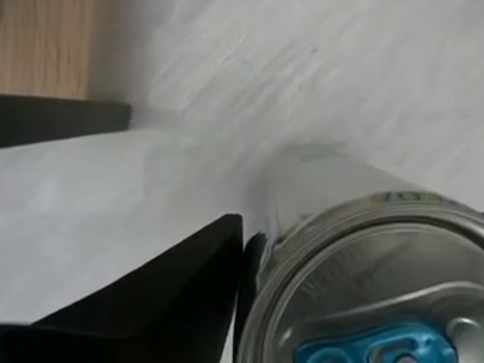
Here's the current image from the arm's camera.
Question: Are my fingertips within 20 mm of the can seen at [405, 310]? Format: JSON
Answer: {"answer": false}

